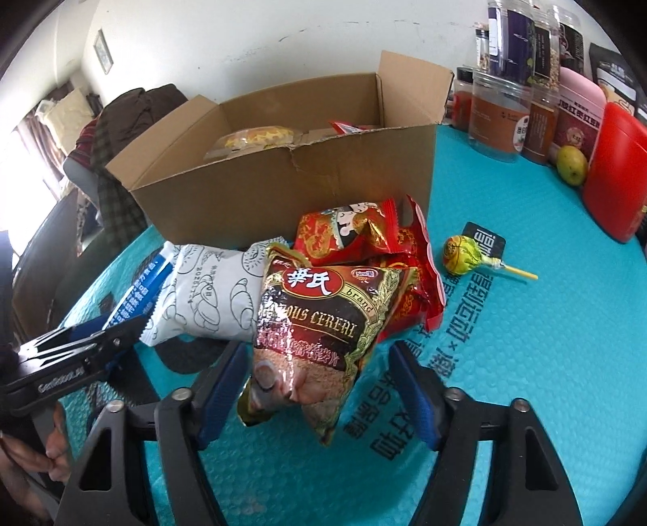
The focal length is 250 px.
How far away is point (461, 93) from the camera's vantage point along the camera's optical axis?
241 mm

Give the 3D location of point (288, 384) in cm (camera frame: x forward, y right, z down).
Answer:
(8.3, -1.1, 3.9)

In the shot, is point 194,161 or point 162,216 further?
point 194,161

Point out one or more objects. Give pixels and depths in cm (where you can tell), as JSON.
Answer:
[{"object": "red tin", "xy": [619, 170]}, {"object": "open cardboard box", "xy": [283, 186], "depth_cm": 14.6}, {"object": "red snack bag", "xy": [364, 239], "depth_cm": 13.2}, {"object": "green fruit", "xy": [571, 164]}, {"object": "lollipop", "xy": [465, 255], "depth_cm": 13.5}, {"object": "brown cereal bag", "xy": [320, 328], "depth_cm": 9.0}]

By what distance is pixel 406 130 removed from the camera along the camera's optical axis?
115 millimetres

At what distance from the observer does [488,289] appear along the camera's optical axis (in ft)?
0.459

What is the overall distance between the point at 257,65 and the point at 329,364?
780mm

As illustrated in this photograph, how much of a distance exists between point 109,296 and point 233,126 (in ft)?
0.950

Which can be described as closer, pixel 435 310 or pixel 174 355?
pixel 435 310

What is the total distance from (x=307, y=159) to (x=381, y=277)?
7.9 centimetres

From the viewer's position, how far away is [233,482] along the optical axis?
0.099 m

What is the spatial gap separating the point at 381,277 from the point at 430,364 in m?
0.064

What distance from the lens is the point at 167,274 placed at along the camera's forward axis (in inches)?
6.98

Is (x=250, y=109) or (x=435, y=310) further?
(x=250, y=109)

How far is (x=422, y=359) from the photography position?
0.126 m

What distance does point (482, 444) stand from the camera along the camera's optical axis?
8.8 centimetres

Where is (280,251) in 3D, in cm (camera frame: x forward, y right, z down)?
(13.3, -2.1, -1.3)

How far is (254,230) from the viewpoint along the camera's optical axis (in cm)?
18.4
